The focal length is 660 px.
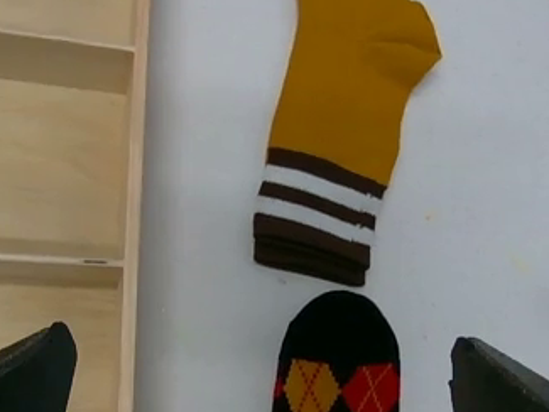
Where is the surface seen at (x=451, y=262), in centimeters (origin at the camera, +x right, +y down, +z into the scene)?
(11.2, 3.6, 41.5)

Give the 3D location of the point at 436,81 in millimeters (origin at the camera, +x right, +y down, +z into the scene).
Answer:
(109, -82, 450)

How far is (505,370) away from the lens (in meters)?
0.116

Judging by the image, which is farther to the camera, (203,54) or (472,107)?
(472,107)

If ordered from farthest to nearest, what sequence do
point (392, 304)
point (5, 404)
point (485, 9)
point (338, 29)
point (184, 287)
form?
1. point (485, 9)
2. point (338, 29)
3. point (392, 304)
4. point (184, 287)
5. point (5, 404)

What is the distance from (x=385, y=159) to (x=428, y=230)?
0.171ft

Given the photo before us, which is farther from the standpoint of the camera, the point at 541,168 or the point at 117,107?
the point at 541,168

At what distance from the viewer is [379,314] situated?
14.74 inches

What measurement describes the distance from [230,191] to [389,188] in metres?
0.102

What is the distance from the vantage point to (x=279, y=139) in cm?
39.9

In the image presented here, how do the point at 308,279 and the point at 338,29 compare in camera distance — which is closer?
the point at 308,279

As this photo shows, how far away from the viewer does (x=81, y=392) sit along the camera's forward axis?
1.072ft

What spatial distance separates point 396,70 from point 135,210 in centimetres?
20.5

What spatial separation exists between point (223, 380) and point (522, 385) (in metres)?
0.263

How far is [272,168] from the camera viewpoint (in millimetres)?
392

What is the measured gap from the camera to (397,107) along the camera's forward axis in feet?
1.407

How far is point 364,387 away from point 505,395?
0.856ft

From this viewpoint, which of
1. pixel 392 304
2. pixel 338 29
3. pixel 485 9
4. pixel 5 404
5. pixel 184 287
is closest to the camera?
pixel 5 404

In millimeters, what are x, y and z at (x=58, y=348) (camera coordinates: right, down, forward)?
(-46, 30, 139)

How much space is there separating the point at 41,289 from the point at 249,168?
0.444 ft

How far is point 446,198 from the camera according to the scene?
1.400 ft

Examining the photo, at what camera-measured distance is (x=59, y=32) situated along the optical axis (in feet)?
1.246

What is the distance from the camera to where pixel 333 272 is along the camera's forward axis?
384 mm
